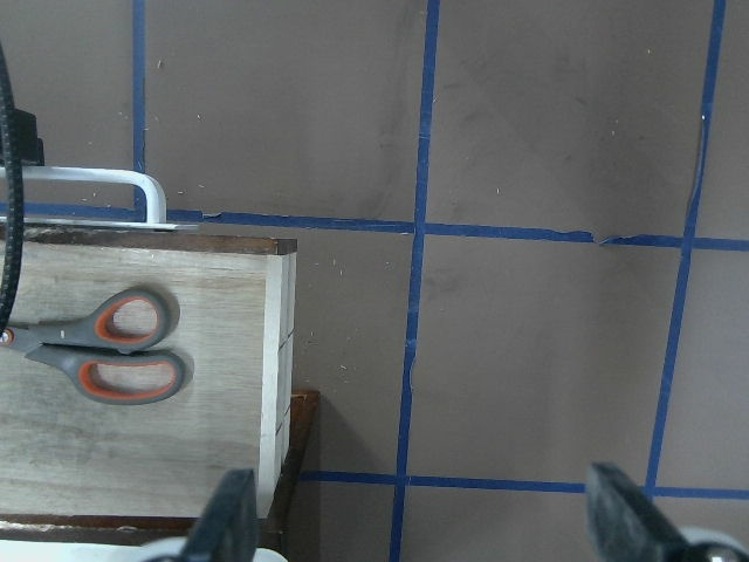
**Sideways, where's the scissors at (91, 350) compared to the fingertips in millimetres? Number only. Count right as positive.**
-202

